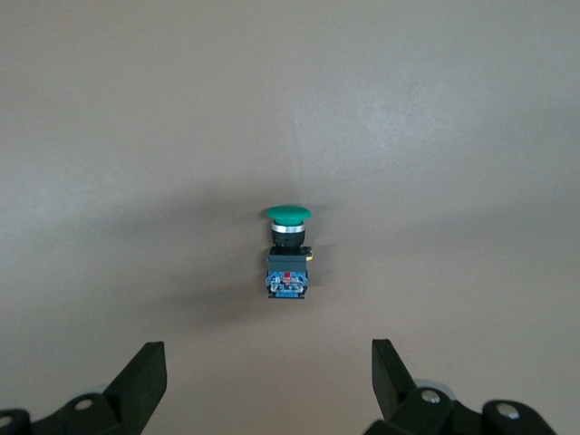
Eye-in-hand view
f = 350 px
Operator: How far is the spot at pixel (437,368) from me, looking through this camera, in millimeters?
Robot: 342 millimeters
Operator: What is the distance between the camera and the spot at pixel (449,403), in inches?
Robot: 4 inches
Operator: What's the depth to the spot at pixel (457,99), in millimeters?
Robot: 303 millimeters
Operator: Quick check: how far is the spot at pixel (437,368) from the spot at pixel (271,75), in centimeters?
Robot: 32 centimeters
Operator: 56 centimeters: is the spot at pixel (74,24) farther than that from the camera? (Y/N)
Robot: N
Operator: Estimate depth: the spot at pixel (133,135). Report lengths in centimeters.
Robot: 31 centimeters
